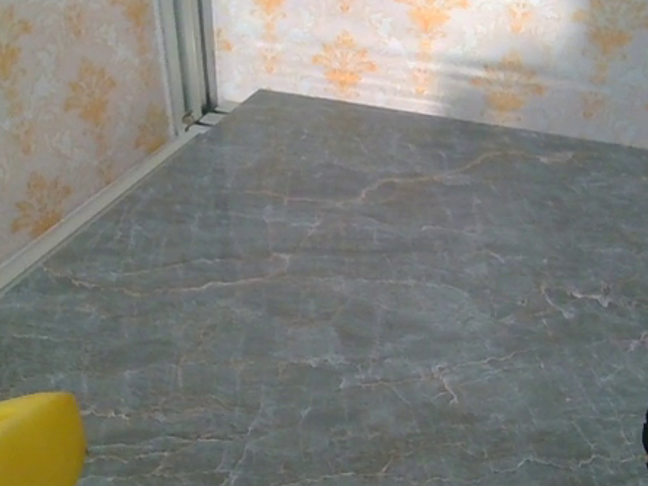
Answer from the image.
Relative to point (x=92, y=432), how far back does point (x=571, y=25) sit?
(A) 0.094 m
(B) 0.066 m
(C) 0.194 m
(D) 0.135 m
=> C
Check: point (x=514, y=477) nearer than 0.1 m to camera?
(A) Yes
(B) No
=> B
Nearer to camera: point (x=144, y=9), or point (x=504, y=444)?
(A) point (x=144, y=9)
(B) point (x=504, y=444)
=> B
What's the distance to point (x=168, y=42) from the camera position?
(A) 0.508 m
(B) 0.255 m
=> A
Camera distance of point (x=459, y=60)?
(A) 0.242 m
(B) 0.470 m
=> B
